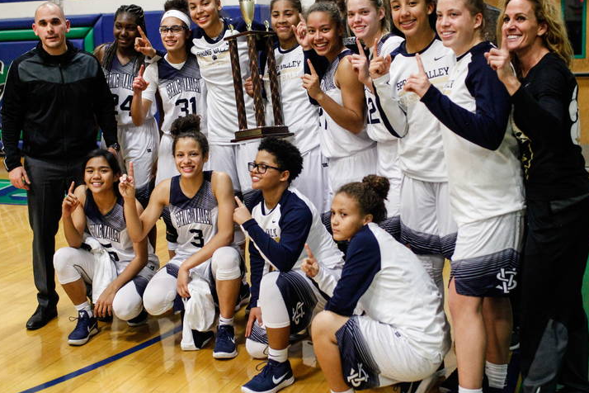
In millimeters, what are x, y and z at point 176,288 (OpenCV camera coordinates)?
(-684, 532, 4442)

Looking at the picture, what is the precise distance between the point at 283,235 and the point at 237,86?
0.87m

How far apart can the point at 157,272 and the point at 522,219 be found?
237 cm

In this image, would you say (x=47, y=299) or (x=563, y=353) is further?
(x=47, y=299)

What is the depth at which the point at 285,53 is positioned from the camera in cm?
446

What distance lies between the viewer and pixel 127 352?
4278 millimetres

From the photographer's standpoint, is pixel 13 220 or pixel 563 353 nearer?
pixel 563 353

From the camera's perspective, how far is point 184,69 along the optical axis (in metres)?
4.90

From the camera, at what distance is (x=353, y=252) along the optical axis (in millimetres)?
3190

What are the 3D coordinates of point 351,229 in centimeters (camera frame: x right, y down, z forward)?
(24, 14, 326)

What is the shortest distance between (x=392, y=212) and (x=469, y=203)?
0.78 m

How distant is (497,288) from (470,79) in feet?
2.71

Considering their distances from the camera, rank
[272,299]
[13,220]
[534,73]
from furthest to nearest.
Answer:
[13,220] → [272,299] → [534,73]

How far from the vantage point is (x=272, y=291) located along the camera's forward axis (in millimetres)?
3727

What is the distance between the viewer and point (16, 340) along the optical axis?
14.8 feet

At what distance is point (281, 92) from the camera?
4.51 m

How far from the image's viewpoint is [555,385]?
116 inches

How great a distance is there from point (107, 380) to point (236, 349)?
0.70 metres

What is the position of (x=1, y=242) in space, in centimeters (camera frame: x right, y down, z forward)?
(-259, 40, 681)

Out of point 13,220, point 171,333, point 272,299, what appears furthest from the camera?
point 13,220

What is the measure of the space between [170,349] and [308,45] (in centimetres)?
184

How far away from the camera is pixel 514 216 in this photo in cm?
300

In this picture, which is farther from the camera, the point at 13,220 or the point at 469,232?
the point at 13,220
